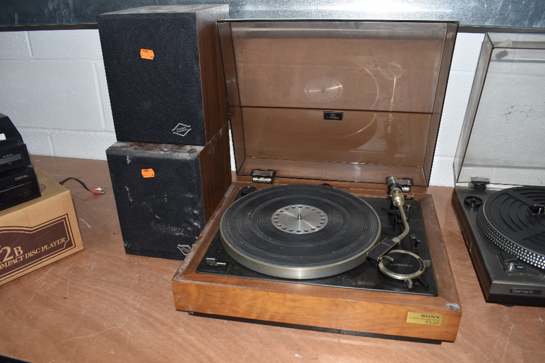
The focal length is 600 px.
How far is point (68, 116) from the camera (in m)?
1.47
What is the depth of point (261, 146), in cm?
122.6
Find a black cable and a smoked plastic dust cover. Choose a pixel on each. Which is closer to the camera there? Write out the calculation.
Black cable: pixel (83, 185), depth ≈ 133.6 cm
Smoked plastic dust cover: pixel (335, 96), depth ≈ 113.3 cm
Comparison: 113.3 < 133.6
Closer: smoked plastic dust cover
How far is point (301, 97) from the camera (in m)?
1.15
